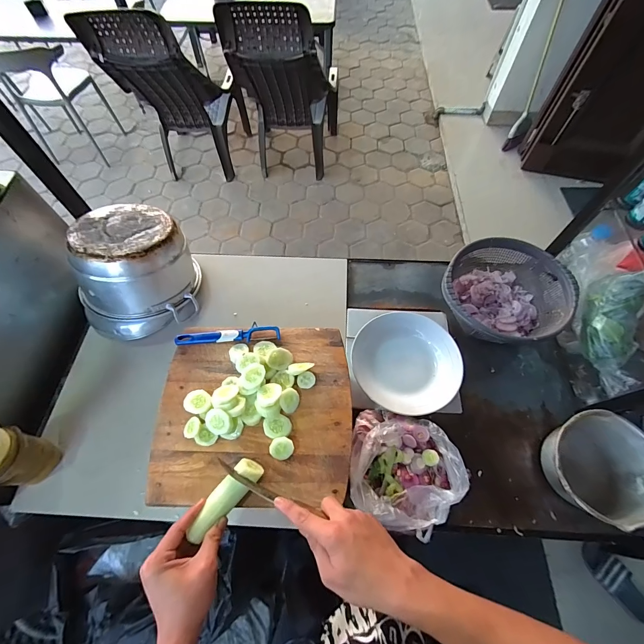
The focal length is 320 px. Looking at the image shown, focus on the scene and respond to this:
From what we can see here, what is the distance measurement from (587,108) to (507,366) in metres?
2.36

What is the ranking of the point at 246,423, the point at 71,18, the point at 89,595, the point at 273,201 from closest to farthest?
the point at 246,423 < the point at 89,595 < the point at 71,18 < the point at 273,201

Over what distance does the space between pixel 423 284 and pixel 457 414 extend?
12.71 inches

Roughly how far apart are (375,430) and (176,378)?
1.171 ft

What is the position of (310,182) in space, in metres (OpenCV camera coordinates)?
(-0.088, -1.031, 2.354)

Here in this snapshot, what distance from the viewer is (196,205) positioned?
2.24 m

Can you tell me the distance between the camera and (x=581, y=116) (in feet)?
6.75

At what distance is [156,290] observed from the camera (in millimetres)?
678

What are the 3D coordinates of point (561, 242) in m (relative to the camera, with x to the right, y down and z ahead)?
(0.560, -0.186, 0.746)

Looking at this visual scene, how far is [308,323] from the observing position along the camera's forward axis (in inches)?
29.37

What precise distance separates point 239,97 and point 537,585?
125.61 inches

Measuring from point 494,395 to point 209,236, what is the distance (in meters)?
1.94

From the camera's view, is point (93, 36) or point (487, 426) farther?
point (93, 36)

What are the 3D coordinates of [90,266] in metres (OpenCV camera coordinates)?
(-0.443, -0.107, 0.612)

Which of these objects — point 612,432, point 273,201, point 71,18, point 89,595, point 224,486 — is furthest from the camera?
point 273,201

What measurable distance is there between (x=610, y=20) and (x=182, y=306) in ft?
9.16

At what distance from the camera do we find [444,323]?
2.466 feet

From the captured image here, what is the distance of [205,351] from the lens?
55.6 cm

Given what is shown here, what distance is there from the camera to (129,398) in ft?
2.27

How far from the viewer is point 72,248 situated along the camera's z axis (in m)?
0.60

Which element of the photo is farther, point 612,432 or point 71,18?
point 71,18

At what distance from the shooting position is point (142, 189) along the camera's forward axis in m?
2.36

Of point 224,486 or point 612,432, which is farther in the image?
point 612,432
